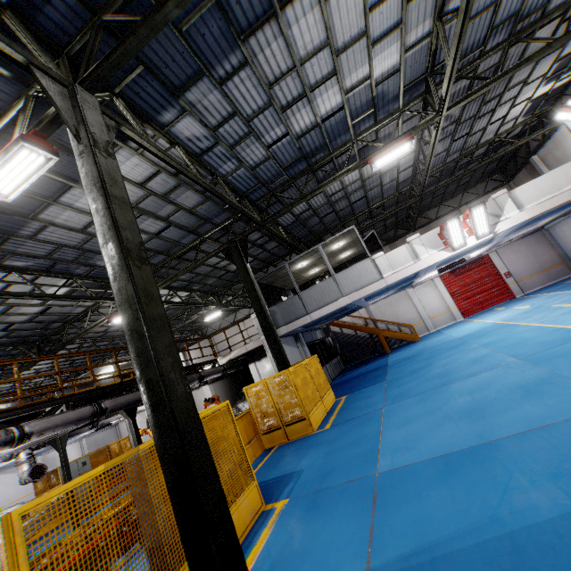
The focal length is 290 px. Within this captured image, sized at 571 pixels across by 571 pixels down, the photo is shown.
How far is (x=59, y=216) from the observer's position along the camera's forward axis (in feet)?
28.7

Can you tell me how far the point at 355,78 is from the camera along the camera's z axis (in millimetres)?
8484

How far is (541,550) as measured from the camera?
267 centimetres

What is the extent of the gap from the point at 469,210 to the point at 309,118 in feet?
24.0

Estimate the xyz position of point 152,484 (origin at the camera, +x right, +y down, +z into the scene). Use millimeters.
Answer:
(-1933, 2876, 4137)

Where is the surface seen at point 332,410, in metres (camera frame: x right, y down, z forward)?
(1.89, 5.07, 11.55)

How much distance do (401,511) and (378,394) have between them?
23.6ft

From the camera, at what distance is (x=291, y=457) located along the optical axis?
8211mm

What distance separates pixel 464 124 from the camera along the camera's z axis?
13539 mm

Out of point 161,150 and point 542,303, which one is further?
point 542,303

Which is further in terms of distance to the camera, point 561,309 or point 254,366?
point 254,366

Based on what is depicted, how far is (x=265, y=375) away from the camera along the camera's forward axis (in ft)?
61.9

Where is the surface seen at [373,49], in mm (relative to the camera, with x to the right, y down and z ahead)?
(2414, -6483, 7844)

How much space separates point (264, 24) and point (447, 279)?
72.9 ft

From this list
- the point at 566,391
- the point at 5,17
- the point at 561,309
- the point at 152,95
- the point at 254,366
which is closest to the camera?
the point at 5,17

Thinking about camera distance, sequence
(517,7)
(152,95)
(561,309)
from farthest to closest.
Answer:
1. (561,309)
2. (517,7)
3. (152,95)

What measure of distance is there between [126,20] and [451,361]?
43.3ft

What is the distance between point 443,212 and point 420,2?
62.4 ft

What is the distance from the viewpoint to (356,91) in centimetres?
897

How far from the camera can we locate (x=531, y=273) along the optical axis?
21.1m

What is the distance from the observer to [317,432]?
9.53 m

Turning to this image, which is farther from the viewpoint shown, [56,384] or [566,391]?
[56,384]

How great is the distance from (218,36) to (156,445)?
25.1 feet
